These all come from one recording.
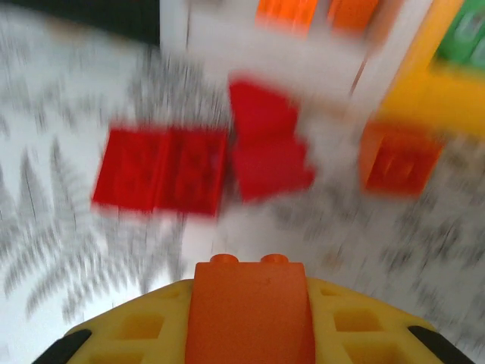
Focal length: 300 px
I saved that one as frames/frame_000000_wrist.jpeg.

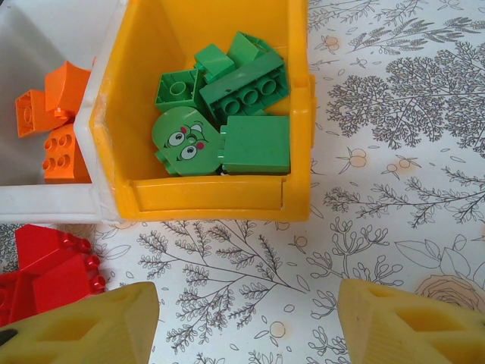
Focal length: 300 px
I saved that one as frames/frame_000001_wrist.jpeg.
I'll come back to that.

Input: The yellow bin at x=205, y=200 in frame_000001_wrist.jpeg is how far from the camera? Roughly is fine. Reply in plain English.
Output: That's 18 centimetres.
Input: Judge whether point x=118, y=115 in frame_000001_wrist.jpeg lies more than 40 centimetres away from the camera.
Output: No
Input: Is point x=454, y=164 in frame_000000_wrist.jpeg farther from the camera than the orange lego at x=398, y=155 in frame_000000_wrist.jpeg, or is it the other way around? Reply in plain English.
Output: Point x=454, y=164 in frame_000000_wrist.jpeg is farther.
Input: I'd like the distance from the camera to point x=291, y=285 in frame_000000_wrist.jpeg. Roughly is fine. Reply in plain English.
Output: About 7 centimetres from the camera.
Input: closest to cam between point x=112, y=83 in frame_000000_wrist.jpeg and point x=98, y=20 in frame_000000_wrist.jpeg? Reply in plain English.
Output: Point x=98, y=20 in frame_000000_wrist.jpeg is in front.
